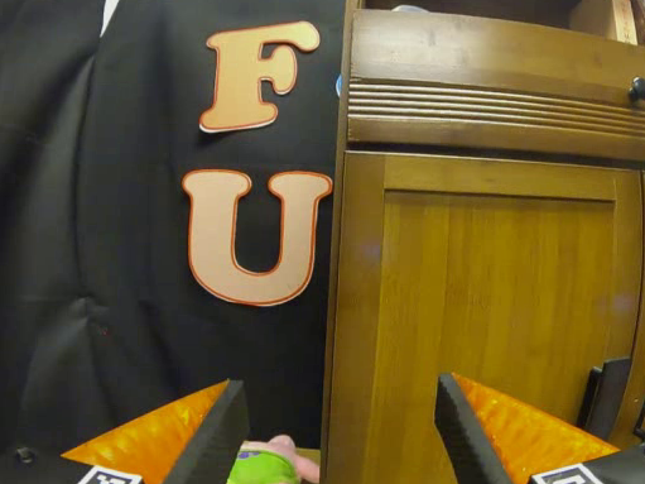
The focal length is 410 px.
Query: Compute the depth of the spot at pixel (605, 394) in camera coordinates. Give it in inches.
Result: 10.3 in.
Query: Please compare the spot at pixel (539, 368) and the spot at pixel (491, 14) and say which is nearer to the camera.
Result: The spot at pixel (539, 368).
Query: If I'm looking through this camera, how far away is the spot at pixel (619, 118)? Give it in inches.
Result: 11.6 in.
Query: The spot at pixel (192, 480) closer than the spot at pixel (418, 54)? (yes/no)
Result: Yes.
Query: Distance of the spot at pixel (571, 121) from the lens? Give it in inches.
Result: 11.9 in.
